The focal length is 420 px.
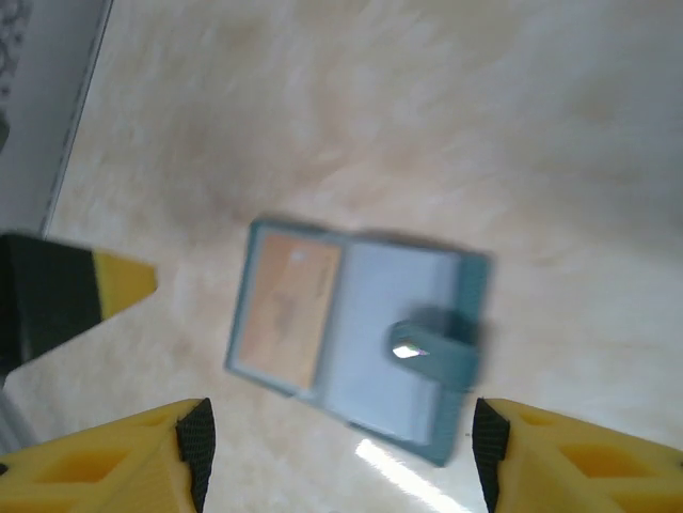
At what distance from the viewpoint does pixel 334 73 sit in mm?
268

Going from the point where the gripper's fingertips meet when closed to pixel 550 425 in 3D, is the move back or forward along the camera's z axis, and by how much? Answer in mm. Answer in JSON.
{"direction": "back", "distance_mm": 18}

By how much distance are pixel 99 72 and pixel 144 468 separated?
49.3 cm

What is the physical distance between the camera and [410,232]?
0.751 feet

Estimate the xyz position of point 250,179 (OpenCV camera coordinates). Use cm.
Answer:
(-6.5, -5.9, 30.0)

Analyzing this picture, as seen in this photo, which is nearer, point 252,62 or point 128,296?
point 128,296

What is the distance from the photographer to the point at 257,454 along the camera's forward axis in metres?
0.272

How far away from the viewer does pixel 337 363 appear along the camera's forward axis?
23.6cm

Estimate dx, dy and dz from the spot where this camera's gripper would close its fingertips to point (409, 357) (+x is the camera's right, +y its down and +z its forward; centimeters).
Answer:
(3.1, 1.0, 10.5)

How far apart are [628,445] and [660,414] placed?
0.417ft

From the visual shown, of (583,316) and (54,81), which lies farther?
(54,81)

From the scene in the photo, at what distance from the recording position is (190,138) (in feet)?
1.125

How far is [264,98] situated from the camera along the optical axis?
0.986 feet

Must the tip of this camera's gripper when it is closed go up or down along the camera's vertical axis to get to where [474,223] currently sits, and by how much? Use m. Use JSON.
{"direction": "up", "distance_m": 0.054}

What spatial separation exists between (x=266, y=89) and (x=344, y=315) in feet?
0.575

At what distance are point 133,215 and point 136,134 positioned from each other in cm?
7.8

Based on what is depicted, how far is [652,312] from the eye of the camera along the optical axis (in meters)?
0.168

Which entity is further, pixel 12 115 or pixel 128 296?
pixel 12 115

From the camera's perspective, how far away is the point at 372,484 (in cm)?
22.6

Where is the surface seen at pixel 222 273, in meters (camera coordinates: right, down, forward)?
(-0.087, 0.009, 0.306)

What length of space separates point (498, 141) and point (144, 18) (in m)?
0.373

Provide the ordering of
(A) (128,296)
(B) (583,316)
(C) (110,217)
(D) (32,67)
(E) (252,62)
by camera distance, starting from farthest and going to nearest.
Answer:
(D) (32,67) → (C) (110,217) → (E) (252,62) → (A) (128,296) → (B) (583,316)

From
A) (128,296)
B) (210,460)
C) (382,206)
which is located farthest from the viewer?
(382,206)

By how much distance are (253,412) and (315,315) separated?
0.281 ft

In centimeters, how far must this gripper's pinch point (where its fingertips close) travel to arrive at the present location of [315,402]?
16.0

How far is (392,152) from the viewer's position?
9.45 inches

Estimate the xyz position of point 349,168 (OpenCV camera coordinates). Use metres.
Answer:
(0.005, -0.056, 0.255)
